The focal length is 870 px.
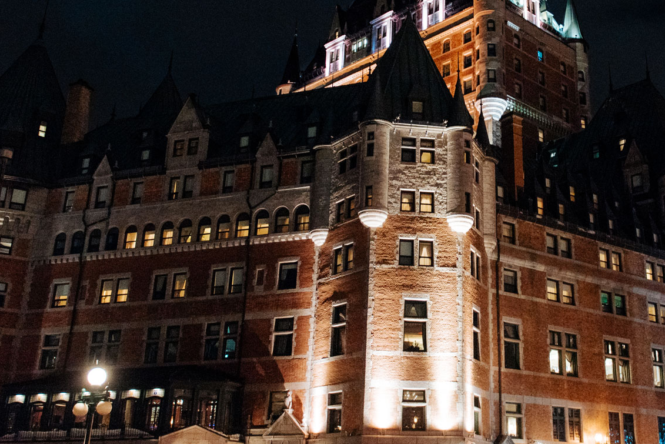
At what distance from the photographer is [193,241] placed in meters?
53.4

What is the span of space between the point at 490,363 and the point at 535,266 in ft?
26.2

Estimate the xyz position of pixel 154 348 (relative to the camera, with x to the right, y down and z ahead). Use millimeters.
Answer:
(-10249, 7331, 52568)

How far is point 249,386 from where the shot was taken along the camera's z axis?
4913 centimetres

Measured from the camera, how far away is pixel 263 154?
5306cm

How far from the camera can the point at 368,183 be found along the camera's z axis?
46.0 m

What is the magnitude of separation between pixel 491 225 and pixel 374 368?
12010 mm

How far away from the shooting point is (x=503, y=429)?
155 feet

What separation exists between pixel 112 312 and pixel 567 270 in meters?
28.2

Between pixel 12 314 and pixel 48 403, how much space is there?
8.18m

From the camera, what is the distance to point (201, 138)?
55354 mm

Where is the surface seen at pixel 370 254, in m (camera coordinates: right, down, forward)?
(1.98, 1.69, 44.99)

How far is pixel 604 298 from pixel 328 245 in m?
20.2

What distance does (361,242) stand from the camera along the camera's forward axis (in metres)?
45.9

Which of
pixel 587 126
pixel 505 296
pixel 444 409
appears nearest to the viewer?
pixel 444 409

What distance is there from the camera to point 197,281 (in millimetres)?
52511

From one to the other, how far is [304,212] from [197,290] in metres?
7.82

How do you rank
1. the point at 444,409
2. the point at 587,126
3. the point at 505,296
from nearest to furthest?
the point at 444,409, the point at 505,296, the point at 587,126

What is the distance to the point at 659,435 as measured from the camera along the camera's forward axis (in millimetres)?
56315

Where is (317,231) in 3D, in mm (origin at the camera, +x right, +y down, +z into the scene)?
(-805, 544, 49005)

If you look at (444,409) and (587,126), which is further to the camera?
(587,126)

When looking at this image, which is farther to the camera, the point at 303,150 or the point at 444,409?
the point at 303,150

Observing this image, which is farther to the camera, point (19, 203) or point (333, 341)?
point (19, 203)
